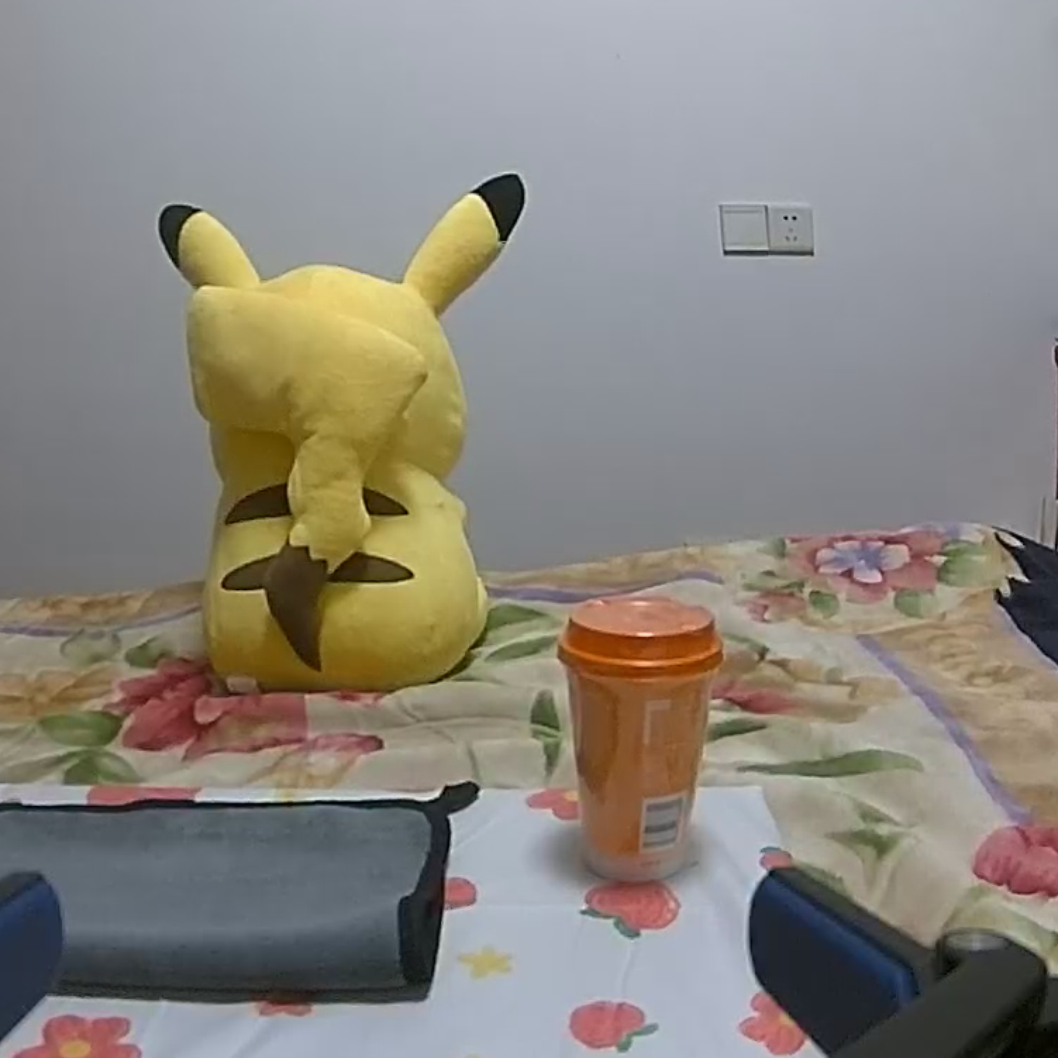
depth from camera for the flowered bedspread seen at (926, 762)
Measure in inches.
25 inches

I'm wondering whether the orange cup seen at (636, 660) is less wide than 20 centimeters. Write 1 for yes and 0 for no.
1

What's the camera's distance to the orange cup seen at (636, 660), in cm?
49 centimeters

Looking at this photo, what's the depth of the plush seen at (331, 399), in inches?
31 inches

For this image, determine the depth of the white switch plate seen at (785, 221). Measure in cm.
167 centimeters

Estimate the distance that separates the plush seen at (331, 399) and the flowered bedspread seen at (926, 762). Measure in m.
0.51 meters

